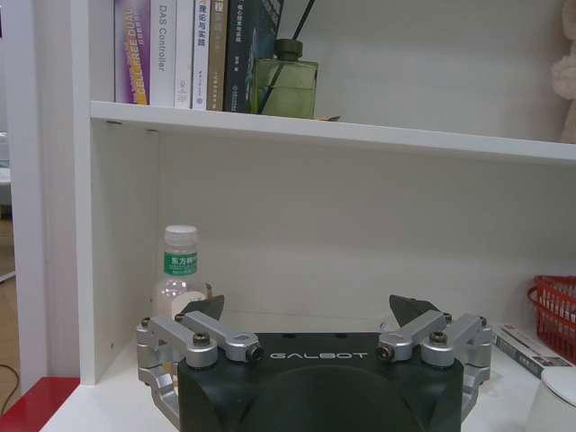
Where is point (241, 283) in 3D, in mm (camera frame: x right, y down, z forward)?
(-92, 121, 683)

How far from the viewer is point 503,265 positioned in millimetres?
698

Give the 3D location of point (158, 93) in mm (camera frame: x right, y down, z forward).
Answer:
(-162, -159, 439)

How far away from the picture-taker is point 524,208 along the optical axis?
67.9 cm

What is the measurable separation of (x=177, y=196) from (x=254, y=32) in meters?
0.321

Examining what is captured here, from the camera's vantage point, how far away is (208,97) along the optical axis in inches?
17.24

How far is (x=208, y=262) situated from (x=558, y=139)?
69.4 cm

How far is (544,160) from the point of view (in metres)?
0.475

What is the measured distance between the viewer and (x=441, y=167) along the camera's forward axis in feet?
2.160

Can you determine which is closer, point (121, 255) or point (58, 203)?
point (121, 255)

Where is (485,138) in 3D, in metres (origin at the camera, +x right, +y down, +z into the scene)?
(0.228, -0.096, 0.409)

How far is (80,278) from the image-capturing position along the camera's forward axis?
41.8cm

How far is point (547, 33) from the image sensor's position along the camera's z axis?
2.043 feet

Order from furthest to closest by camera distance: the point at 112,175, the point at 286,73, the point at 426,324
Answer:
1. the point at 286,73
2. the point at 112,175
3. the point at 426,324

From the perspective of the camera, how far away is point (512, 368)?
569mm

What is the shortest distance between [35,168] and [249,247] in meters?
0.409

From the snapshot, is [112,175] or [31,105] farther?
[31,105]

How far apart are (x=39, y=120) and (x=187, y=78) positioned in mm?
364

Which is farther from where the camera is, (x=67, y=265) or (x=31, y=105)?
(x=67, y=265)

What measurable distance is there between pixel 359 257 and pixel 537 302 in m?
0.344

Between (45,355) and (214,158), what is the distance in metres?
0.516

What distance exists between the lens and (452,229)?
68.0 centimetres

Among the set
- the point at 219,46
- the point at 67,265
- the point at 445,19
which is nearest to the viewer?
the point at 219,46
